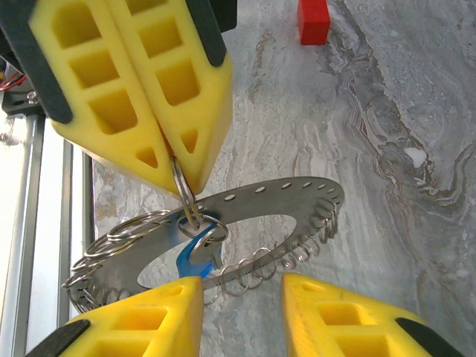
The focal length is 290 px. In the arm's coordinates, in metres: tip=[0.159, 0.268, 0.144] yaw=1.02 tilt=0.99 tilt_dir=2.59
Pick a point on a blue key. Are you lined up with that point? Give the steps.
Blue key: at (192, 255)
Spot straight below the gripper: (242, 324)
Gap right in the picture ≈ -0.020 m
Gap up in the picture ≈ 0.018 m
Picture right, in the arm's axes = (cos(yaw), sin(yaw)) = (cos(1.02), sin(1.02)) = (0.523, 0.852)
Picture up, in the arm's axes = (-sin(yaw), cos(yaw)) = (-0.852, 0.523)
Move = gap right × picture right + gap up × picture up = -0.020 × (0.523, 0.852) + 0.018 × (-0.852, 0.523) = (-0.026, -0.008) m
Target = tip + move = (0.159, 0.268) + (-0.026, -0.008) = (0.133, 0.260) m
Distance to move = √((-0.026)² + (-0.008)²) = 0.027 m
Lined up (within 0.02 m)? 0.027 ≥ 0.02, so no
